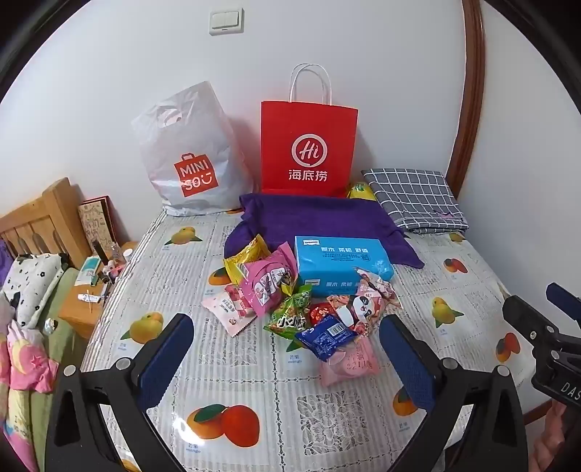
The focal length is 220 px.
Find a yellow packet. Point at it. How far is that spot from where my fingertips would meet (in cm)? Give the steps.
Where the fingertips would meet: pixel (285, 310), depth ≈ 13.1 cm
Yellow packet: pixel (255, 251), depth ≈ 35.4 cm
Ahead = object depth - fingertip depth = 35.4 - 13.1 = 22.3 cm
Right of the fingertips ≈ -4.8 cm
Down from the fingertips ≈ -3.5 cm
Straight-line distance = √(ahead² + right² + down²) = √(22.3² + (-4.8)² + (-3.5)²) = 23.1 cm
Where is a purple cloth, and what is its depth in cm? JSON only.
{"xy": [279, 218], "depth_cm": 52.5}
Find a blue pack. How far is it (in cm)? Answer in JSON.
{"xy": [327, 261], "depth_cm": 32.9}
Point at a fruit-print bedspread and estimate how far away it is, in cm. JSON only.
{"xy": [243, 403], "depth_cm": 21.0}
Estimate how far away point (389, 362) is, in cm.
25.2
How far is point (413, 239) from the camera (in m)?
0.495
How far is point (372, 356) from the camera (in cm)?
24.4
